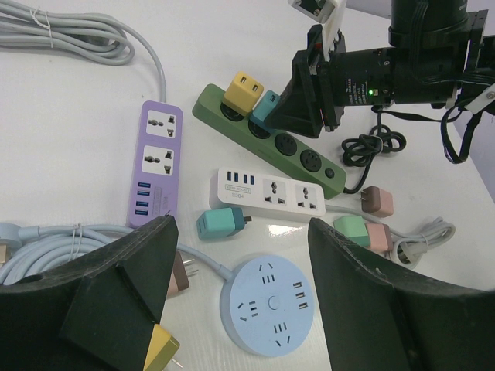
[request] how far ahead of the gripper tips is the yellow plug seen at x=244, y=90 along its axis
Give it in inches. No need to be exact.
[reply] 10 inches
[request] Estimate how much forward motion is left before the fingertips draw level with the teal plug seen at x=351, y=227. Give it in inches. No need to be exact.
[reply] 6 inches
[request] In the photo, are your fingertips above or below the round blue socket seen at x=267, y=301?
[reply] above
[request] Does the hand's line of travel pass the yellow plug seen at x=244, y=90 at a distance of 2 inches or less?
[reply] no
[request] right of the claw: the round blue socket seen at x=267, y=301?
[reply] yes
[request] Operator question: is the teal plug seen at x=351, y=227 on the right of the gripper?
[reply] yes
